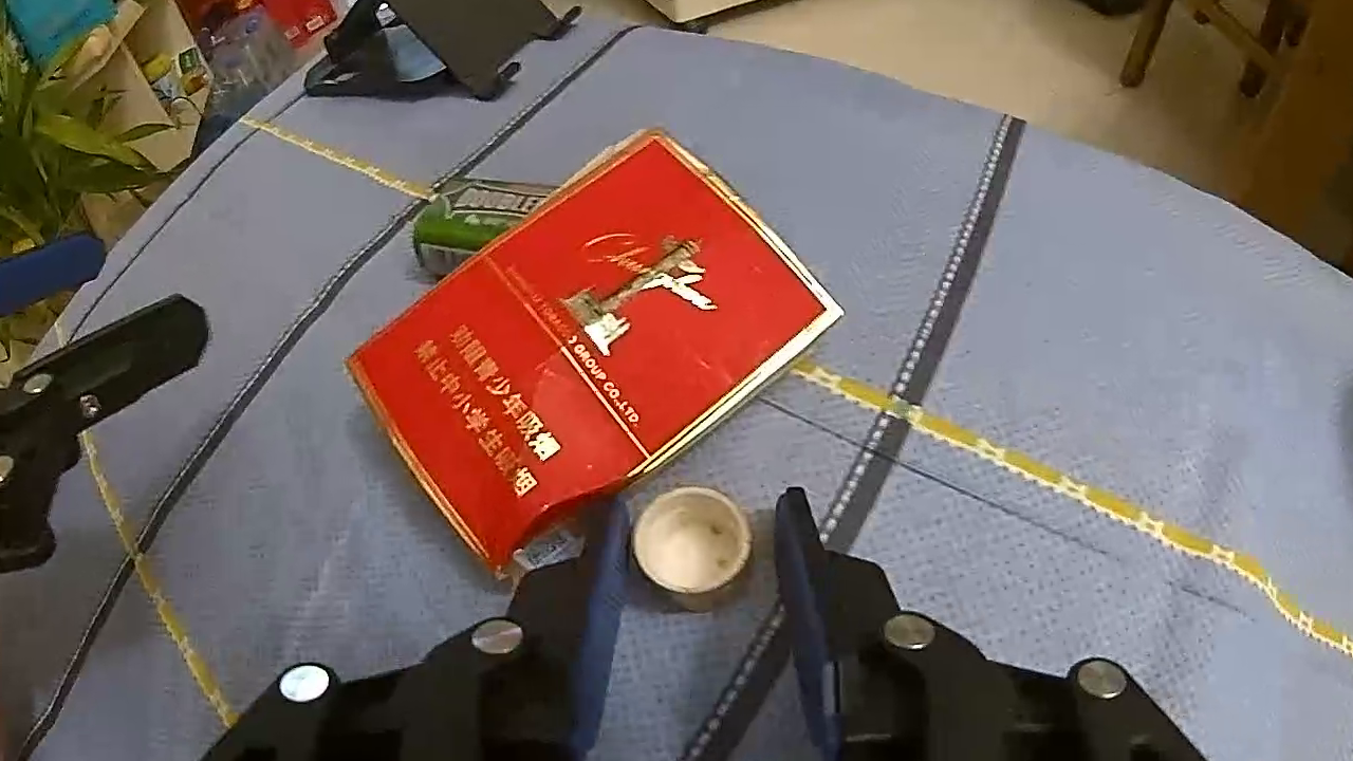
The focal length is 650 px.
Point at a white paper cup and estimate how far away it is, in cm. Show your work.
Position in the image: (691, 539)
Opposite edges: (658, 587), (731, 499)
Size in pixels = √((731 - 658)² + (587 - 499)²) = 114 px
True size ≈ 2.2 cm
Distance from the camera = focal length · true size / size in pixels = 650 · 2.2 / 114 = 12.5 cm
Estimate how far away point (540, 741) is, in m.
0.063
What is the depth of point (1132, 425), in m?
0.125
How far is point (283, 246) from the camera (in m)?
0.202
